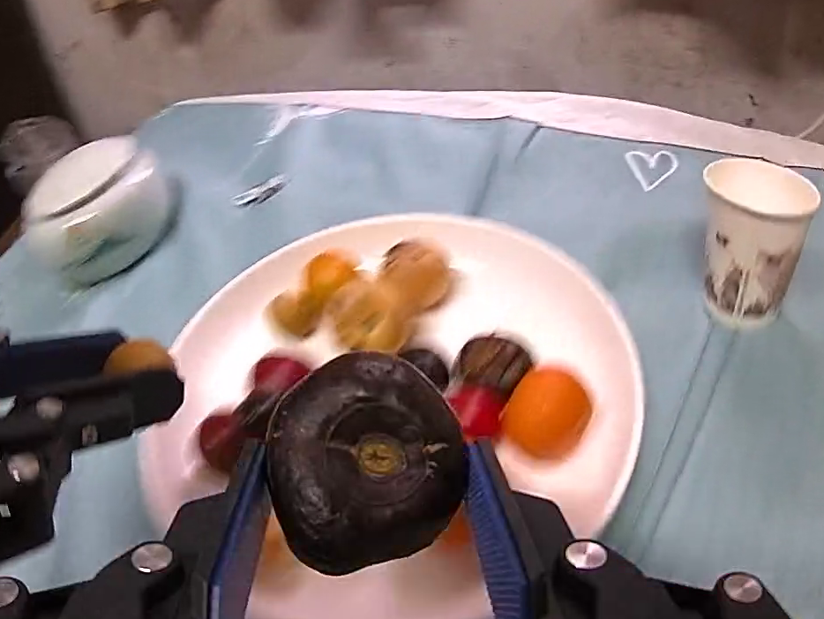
Does the large dark wrinkled fruit at pixel 366,455 fall short of being as far from the camera as the patterned cup? yes
If an editor dragged the two together until they overlapped, respecting occlusion by depth, which of the patterned cup or the large dark wrinkled fruit at pixel 366,455 would stay fully visible? the large dark wrinkled fruit
If you sort the large dark wrinkled fruit at pixel 366,455 and the patterned cup by x ascending, which is at index 0, the large dark wrinkled fruit at pixel 366,455 or the patterned cup? the large dark wrinkled fruit
If one person said the large dark wrinkled fruit at pixel 366,455 is left of the patterned cup and another said the patterned cup is left of the large dark wrinkled fruit at pixel 366,455, which claim would be right, the second claim or the first claim? the first claim
